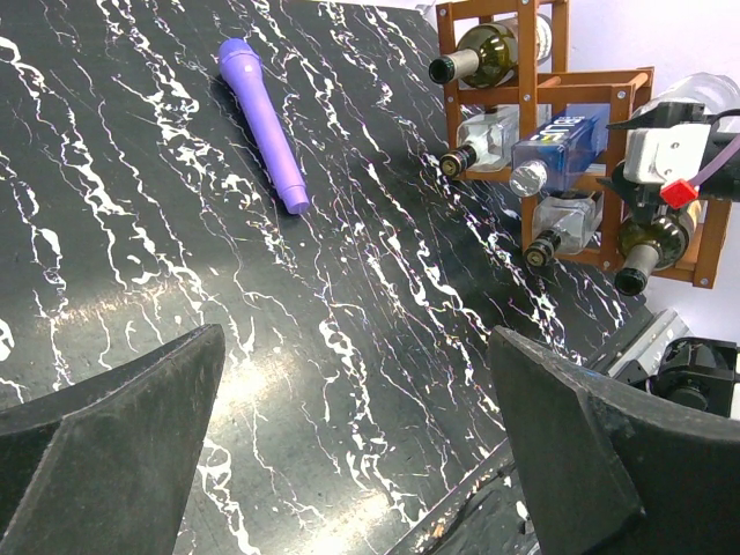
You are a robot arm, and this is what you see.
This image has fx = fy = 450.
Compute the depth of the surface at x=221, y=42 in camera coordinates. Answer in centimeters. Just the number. 59.0
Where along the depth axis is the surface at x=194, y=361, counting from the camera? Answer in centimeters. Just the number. 12.2
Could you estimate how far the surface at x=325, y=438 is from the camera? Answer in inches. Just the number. 15.7
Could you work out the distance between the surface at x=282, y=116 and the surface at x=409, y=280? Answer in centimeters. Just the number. 26.4
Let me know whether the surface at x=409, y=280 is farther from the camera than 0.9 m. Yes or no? No.
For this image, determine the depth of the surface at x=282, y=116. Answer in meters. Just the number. 0.573
